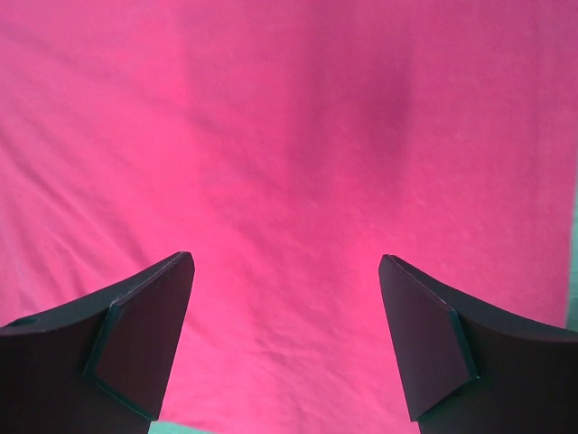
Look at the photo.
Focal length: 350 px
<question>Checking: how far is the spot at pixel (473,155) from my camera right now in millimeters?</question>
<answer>I'd estimate 212 millimetres.</answer>
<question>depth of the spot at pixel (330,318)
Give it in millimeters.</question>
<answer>It's 282 millimetres away.</answer>
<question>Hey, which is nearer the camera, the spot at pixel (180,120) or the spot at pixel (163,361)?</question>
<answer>The spot at pixel (163,361), I think.</answer>
